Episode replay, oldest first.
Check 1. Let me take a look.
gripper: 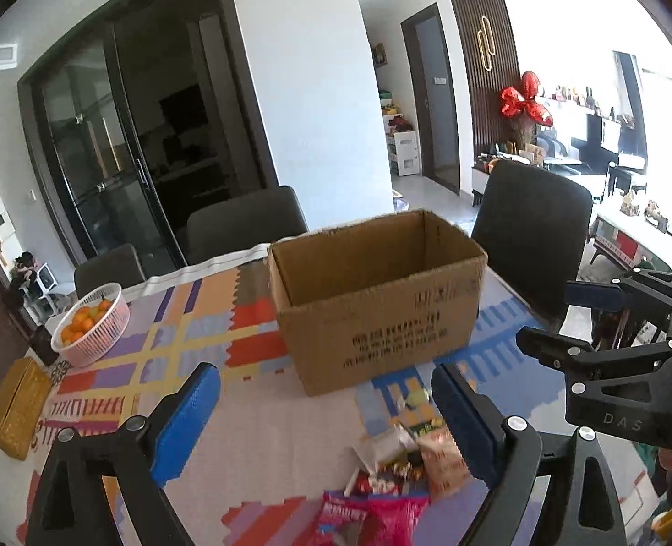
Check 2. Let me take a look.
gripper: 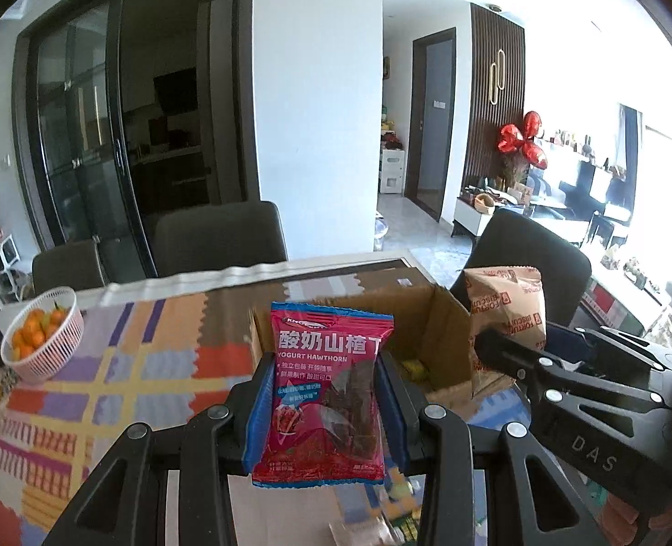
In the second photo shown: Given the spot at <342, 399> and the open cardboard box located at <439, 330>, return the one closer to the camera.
the spot at <342, 399>
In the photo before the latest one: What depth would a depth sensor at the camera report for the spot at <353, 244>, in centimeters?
38.7cm
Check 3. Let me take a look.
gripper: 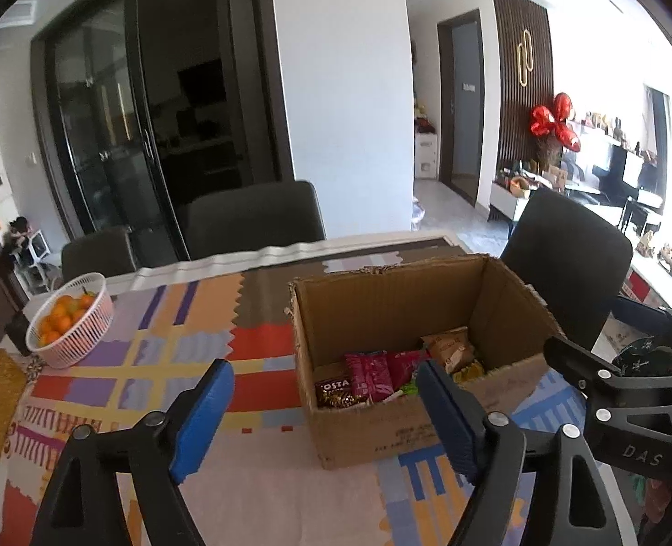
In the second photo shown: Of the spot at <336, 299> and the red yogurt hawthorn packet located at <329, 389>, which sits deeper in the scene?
the spot at <336, 299>
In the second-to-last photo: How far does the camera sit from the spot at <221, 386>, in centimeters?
36.3cm
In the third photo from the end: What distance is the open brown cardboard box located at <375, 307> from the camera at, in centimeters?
26.6cm
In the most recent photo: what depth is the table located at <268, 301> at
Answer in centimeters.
48.1cm
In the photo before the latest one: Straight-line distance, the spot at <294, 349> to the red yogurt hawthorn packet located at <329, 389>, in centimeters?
2.2cm
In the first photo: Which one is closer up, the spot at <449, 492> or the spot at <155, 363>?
the spot at <449, 492>
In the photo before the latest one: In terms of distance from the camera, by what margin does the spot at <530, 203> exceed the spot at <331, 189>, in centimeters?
88.7cm
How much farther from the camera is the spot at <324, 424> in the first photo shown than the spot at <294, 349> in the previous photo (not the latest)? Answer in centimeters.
18.8cm
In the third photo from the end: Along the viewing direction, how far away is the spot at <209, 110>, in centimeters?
129.9cm
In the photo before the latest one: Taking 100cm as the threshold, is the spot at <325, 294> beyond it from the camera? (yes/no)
no
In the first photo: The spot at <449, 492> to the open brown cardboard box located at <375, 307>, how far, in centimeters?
19.9cm
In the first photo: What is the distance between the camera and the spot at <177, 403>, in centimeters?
8.0cm
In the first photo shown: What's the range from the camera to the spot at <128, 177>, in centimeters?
125.4cm
